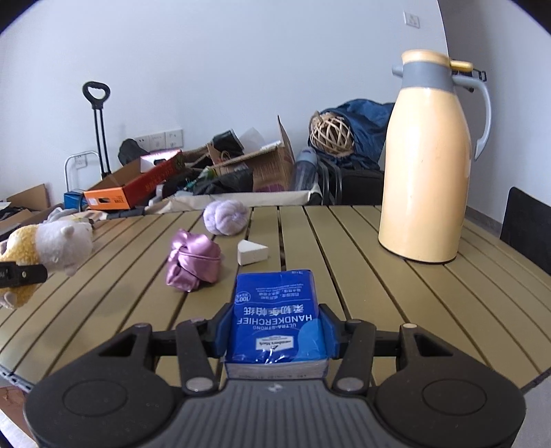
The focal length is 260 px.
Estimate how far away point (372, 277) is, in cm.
30.8
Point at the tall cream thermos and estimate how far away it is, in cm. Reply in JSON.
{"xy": [427, 172], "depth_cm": 28.6}
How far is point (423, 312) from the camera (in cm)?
23.6
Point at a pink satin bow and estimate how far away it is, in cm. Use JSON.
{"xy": [193, 265], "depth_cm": 28.8}
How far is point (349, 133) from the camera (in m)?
0.905
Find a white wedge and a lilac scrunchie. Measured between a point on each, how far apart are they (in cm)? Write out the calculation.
White wedge: at (251, 252), depth ≈ 35.5 cm
Lilac scrunchie: at (226, 217), depth ≈ 42.1 cm
Difference in the image plane ≈ 7.6 cm
Depth difference = 42.1 - 35.5 = 6.6 cm
Total distance = √(difference in the image plane² + depth difference²) = √(7.6² + 6.6²) = 10.1 cm
